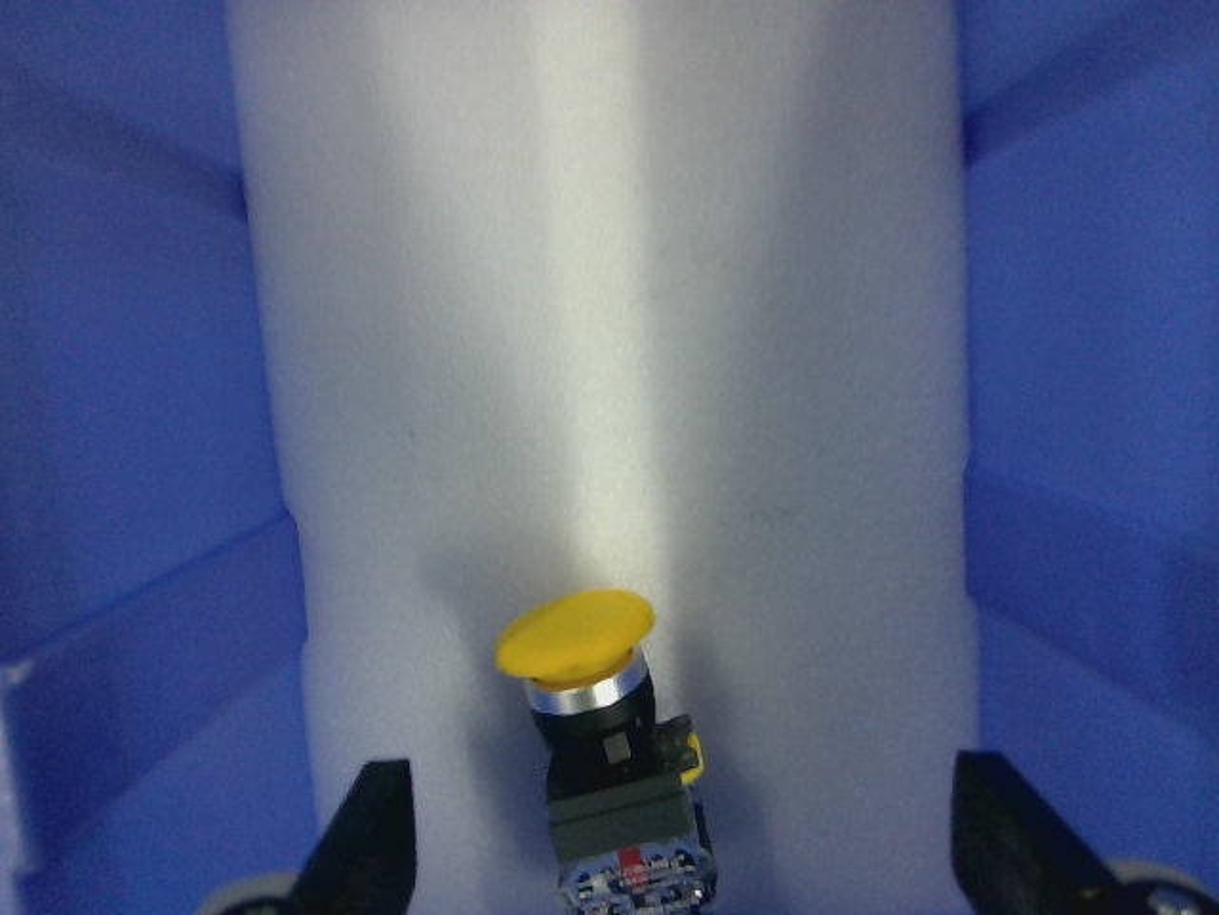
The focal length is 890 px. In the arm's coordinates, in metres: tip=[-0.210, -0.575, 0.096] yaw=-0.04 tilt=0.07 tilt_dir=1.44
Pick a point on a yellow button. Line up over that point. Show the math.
Yellow button: at (581, 649)
Where the gripper would land: (658, 669)
Gap right in the picture ≈ -0.020 m
Gap up in the picture ≈ 0.013 m
Picture right, in the arm's axes = (cos(yaw), sin(yaw)) = (cos(-0.04), sin(-0.04)) = (0.999, -0.040)
Picture up, in the arm's axes = (-sin(yaw), cos(yaw)) = (0.040, 0.999)
Move = gap right × picture right + gap up × picture up = -0.020 × (0.999, -0.040) + 0.013 × (0.040, 0.999) = (-0.019, 0.014) m
New position = tip + move = (-0.210, -0.575) + (-0.019, 0.014) = (-0.229, -0.561) m
Length of the move = √((-0.019)² + 0.014²) = 0.024 m
Lined up already (within 0.02 m)? 0.024 ≥ 0.02, so no
